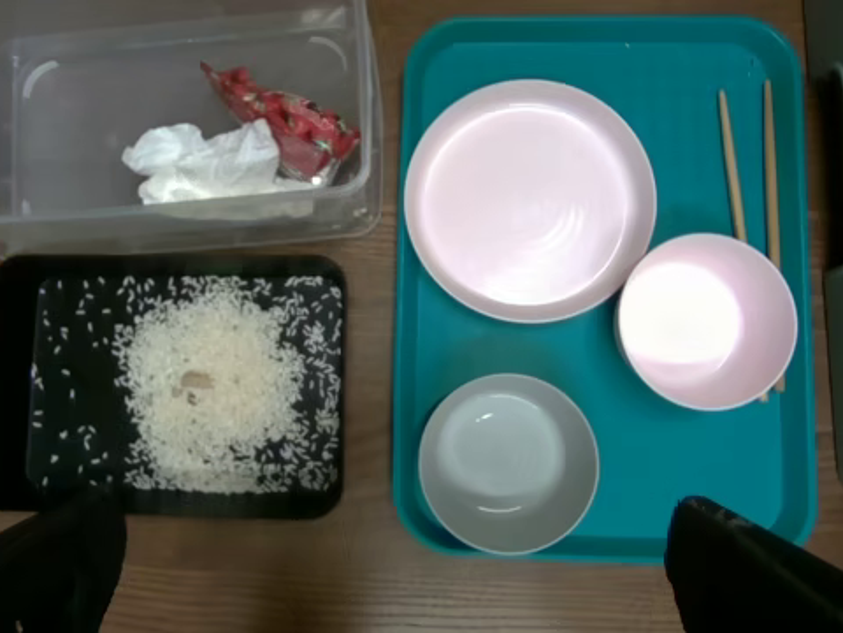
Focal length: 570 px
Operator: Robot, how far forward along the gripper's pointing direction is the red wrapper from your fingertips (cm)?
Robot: 35.4 cm
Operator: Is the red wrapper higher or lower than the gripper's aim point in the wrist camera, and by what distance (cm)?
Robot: 0.7 cm up
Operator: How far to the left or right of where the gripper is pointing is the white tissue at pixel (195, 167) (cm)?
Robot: 14.8 cm to the left
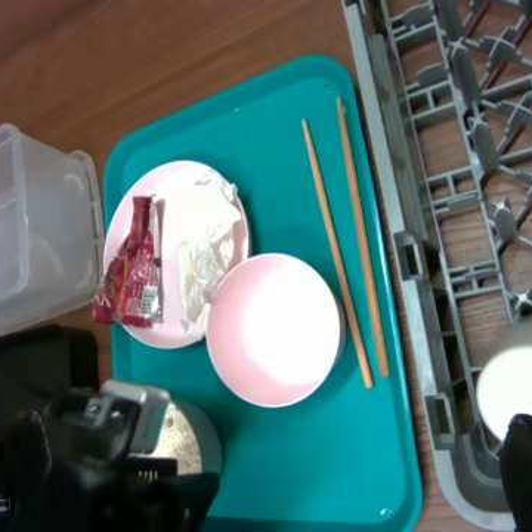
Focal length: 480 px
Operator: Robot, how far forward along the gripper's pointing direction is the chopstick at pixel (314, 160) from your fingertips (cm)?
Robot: 35.0 cm
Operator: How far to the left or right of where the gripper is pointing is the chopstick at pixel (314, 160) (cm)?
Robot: 3.4 cm to the right
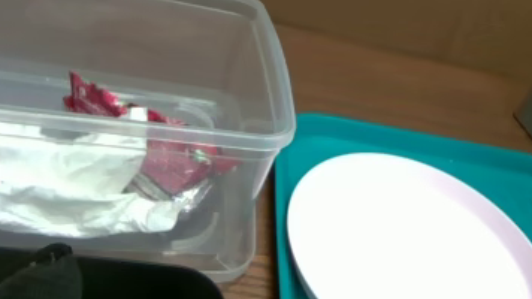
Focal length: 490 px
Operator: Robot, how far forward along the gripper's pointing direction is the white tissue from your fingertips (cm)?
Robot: 13.2 cm
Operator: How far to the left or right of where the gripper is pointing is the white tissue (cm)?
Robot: 15.2 cm to the left
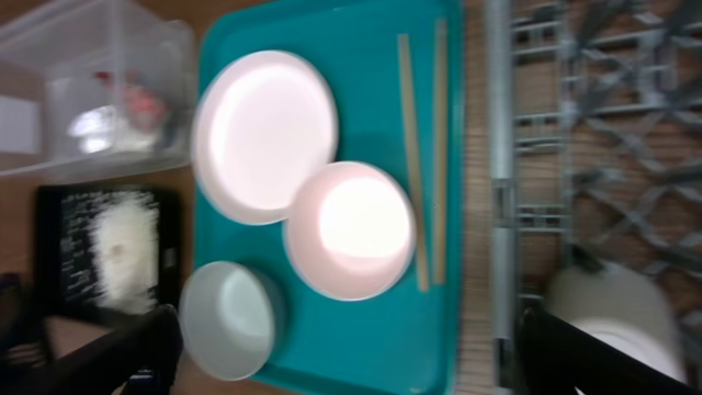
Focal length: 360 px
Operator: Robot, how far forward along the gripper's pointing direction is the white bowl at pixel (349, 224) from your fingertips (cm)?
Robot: 23.3 cm
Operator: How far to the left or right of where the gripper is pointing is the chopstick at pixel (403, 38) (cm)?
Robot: 5.0 cm to the right
